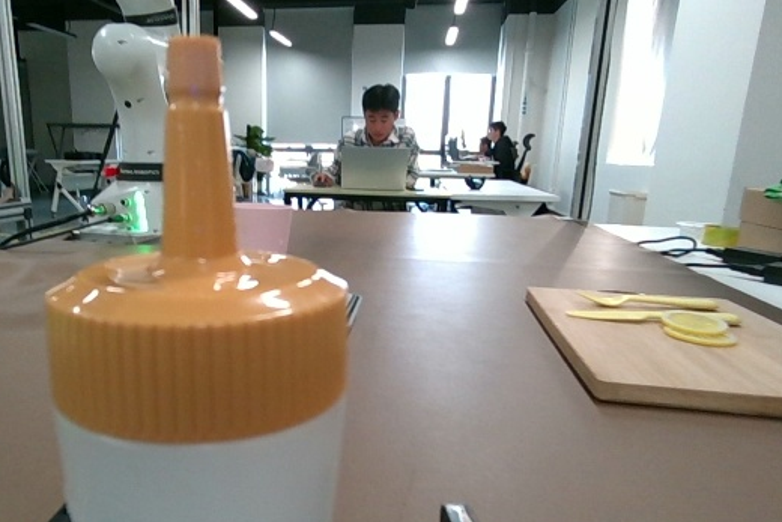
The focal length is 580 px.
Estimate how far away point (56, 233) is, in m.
1.13
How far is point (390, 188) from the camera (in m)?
2.79
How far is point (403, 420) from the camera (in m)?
0.41
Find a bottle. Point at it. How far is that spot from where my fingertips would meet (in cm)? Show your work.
Where the fingertips would meet: at (273, 515), depth ≈ 16.4 cm
Bottle: at (199, 462), depth ≈ 9.9 cm
Forward = object depth − fingertip depth = 9.9 − 16.4 = -6.5 cm
Right of the fingertips ≈ -0.8 cm
Down from the fingertips ≈ -3.3 cm
Straight-line distance = √(forward² + right² + down²) = √((-6.5)² + (-0.8)² + (-3.3)²) = 7.3 cm
